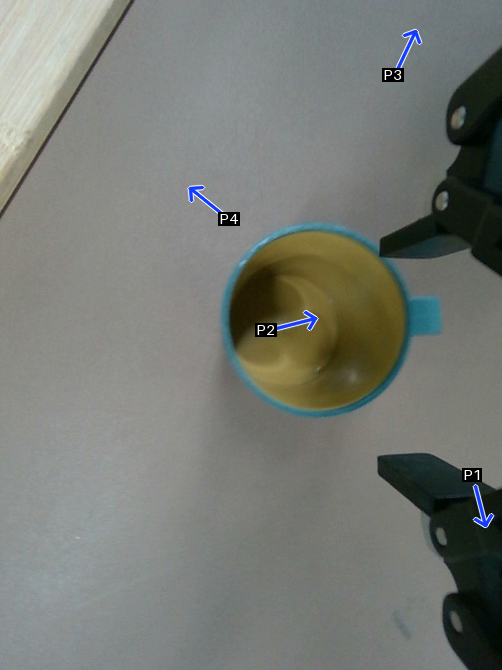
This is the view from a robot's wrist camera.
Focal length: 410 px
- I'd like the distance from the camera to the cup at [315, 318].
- 0.268 metres
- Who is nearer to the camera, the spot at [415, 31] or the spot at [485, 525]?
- the spot at [485, 525]
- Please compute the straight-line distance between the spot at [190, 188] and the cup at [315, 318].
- 0.118 metres
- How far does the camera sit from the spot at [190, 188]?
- 0.266 metres
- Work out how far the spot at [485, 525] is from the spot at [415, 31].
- 0.325 metres
